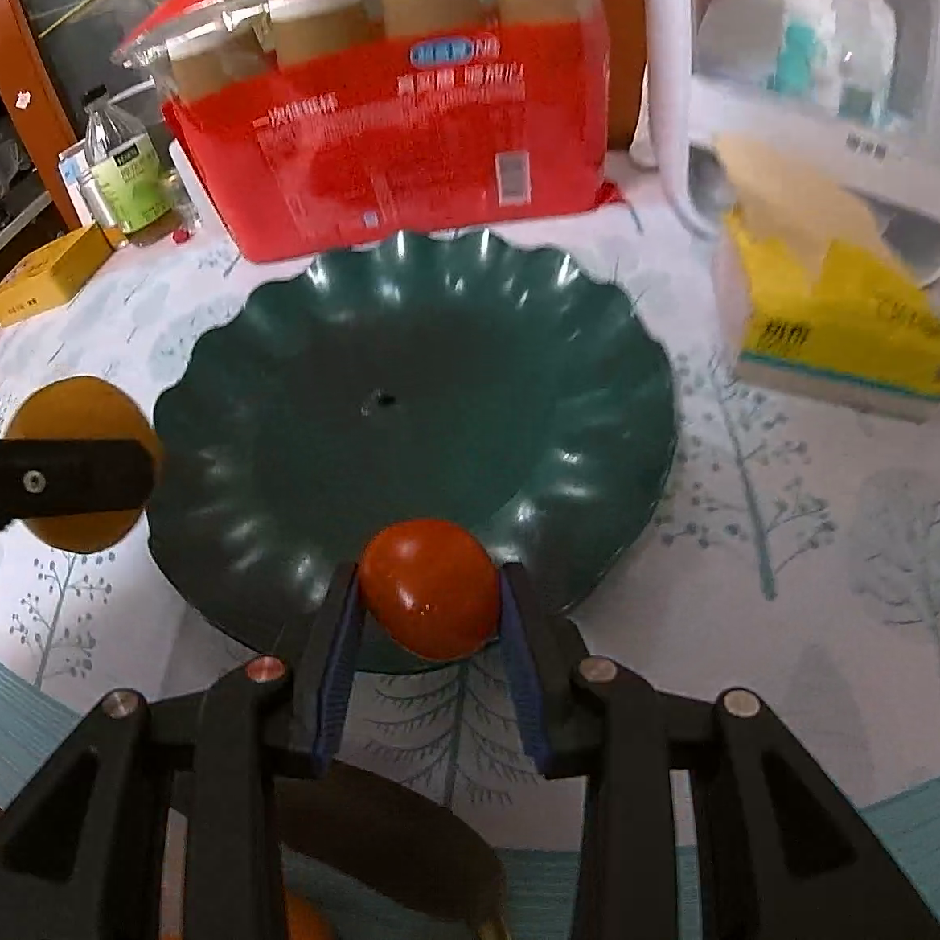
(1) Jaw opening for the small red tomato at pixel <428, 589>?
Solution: 0.04 metres
